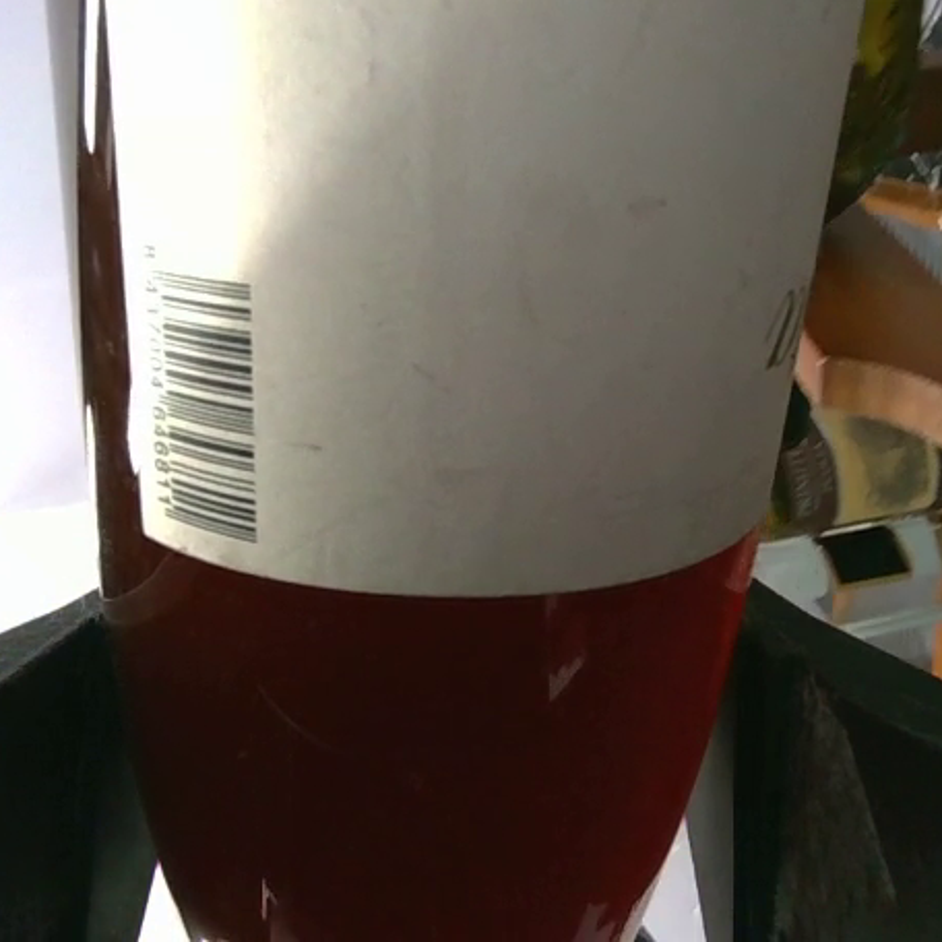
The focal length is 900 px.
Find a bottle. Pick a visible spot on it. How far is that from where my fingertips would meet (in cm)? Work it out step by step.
Where the fingertips would meet: at (439, 561), depth ≈ 14.9 cm
Bottle: at (451, 203), depth ≈ 6.5 cm
Ahead = object depth - fingertip depth = 6.5 - 14.9 = -8.4 cm
Right of the fingertips ≈ 0.5 cm
Down from the fingertips ≈ -3.6 cm
Distance = √(ahead² + right² + down²) = √((-8.4)² + 0.5² + (-3.6)²) = 9.2 cm
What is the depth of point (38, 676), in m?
0.087
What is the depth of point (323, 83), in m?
0.062
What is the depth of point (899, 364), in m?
0.191
